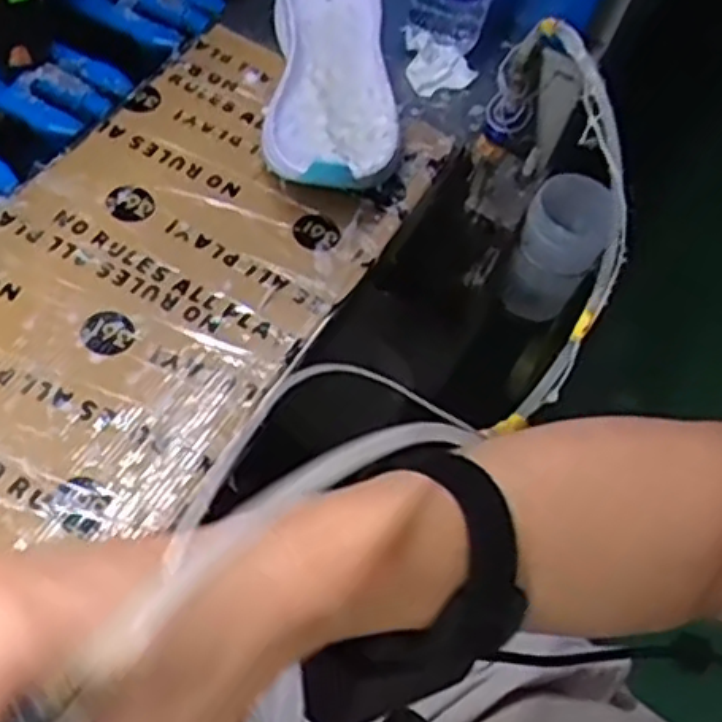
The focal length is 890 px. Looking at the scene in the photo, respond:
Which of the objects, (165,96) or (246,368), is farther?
(165,96)

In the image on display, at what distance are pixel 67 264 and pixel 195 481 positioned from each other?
0.606 ft

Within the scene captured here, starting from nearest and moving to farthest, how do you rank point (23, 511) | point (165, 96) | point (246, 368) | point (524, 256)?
point (23, 511) → point (246, 368) → point (165, 96) → point (524, 256)

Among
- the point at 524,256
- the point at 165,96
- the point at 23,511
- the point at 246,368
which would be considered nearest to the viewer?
the point at 23,511

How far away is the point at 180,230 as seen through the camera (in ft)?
2.062

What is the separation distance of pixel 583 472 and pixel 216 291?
33.3 cm

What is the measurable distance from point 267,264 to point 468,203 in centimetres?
23.1

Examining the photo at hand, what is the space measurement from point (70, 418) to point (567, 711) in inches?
13.88

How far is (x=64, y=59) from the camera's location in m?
0.769

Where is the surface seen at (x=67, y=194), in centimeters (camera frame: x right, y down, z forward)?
(-21.0, -11.9, 62.3)

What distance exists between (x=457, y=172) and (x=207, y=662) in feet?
1.898

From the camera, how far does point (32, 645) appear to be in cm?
20.4

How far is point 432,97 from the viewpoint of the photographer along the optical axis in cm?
77.3

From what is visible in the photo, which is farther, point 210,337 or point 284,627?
point 210,337

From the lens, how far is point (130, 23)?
820 mm

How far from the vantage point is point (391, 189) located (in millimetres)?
684

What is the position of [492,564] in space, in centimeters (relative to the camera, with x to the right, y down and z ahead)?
(4.4, 6.8, 30.1)

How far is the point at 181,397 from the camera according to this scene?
55.3 centimetres

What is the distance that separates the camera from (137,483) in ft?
1.691

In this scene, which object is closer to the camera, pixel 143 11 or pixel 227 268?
pixel 227 268

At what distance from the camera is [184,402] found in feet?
1.810

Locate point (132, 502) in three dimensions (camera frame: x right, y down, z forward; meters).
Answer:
(-0.133, 0.082, 0.508)

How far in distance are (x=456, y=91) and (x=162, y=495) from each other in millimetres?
446
